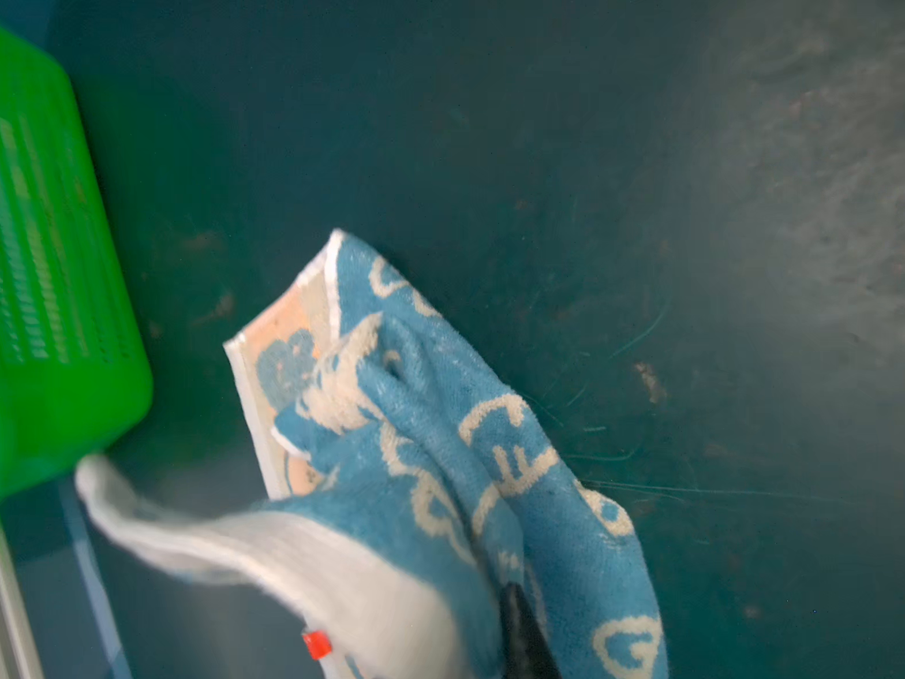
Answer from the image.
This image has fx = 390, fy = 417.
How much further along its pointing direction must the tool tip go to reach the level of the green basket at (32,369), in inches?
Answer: That'd be 6.0 in.
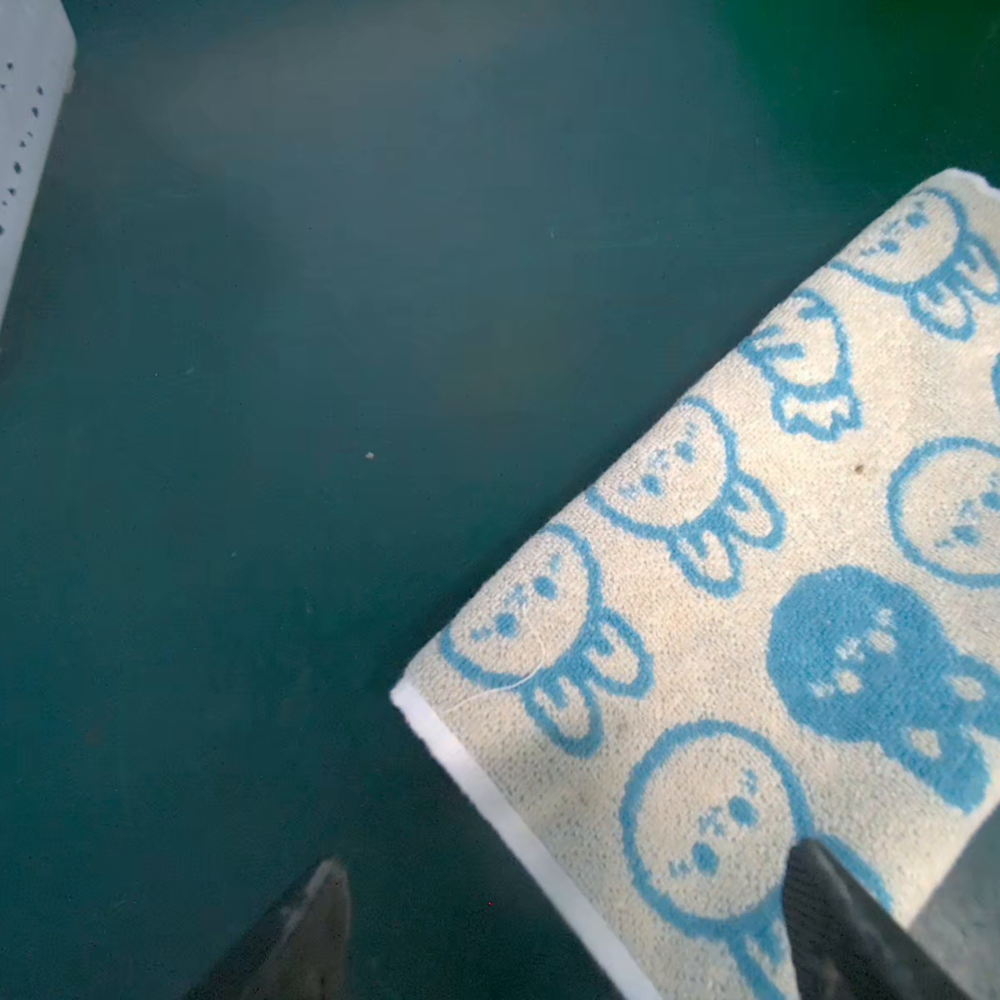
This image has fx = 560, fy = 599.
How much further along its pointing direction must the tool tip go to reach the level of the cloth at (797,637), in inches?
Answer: That'd be 2.8 in.
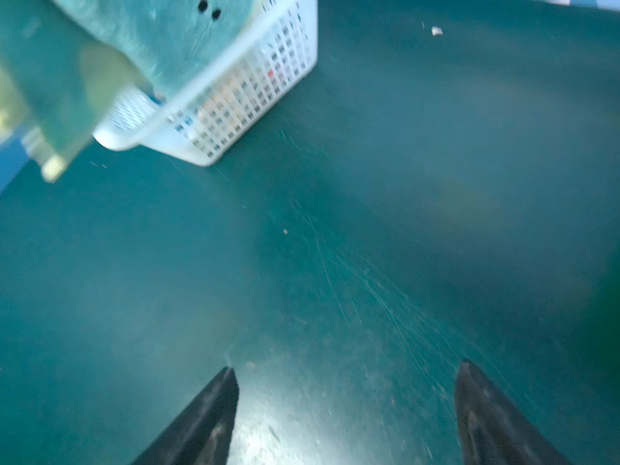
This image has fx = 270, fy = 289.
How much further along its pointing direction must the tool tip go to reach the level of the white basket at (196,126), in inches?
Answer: That'd be 8.5 in.
